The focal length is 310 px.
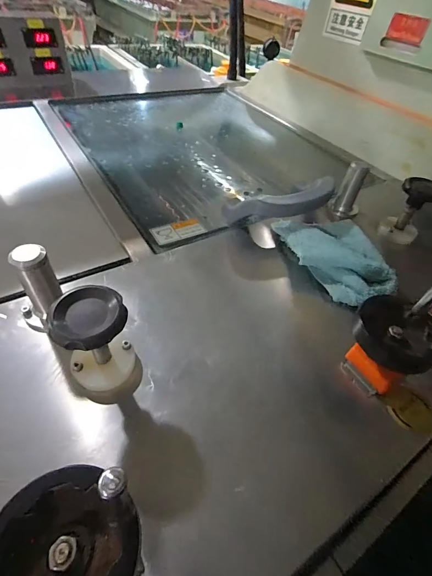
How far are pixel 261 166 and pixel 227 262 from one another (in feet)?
1.854

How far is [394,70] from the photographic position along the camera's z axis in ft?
2.460

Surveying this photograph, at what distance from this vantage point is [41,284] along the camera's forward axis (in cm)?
38.4

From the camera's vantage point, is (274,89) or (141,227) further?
(274,89)

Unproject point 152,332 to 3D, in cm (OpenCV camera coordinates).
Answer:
(-8.8, 6.1, 42.4)

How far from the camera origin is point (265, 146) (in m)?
0.955

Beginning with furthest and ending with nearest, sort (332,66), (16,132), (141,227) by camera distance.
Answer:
1. (16,132)
2. (332,66)
3. (141,227)

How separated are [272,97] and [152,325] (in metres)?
1.031

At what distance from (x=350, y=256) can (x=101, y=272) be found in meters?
0.405

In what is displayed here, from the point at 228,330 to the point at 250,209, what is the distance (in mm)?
262

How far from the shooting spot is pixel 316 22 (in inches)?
35.61

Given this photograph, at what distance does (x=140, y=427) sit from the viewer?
335mm

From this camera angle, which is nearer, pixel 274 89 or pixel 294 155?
pixel 294 155

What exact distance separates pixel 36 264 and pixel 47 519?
0.842 feet

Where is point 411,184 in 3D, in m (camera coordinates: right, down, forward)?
(0.367, -0.195, 0.574)

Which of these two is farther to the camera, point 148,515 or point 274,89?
point 274,89

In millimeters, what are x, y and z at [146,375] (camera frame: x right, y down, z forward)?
(-86, 108, 379)

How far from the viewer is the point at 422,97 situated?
28.46 inches

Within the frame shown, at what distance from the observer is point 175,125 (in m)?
0.957

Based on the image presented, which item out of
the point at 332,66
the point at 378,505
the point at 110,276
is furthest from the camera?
the point at 332,66

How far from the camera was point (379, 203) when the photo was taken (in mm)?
753

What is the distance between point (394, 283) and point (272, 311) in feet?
0.695

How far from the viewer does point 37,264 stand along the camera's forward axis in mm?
361
